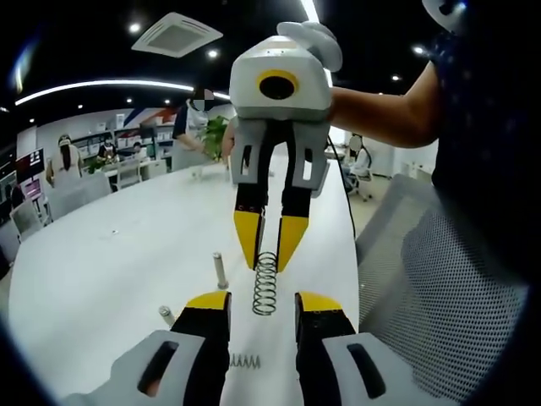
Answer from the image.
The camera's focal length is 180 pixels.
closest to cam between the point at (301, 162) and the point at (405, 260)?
The point at (301, 162)
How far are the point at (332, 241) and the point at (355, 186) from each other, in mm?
3169 mm
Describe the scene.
A gripper with yellow-tipped jaws holds a metal coil spring over a large white table, while another pair of yellow-tipped jaws reaches in from the bottom edge. A second spring and two small metal cylinders are on the table. Behind it is an office with people, chairs, shelves and a dark ceiling with bright lights.
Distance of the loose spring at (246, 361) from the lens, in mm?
132 mm
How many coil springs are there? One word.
Two
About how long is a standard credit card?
About 8.6 cm
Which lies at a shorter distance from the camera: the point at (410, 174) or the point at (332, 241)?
The point at (332, 241)
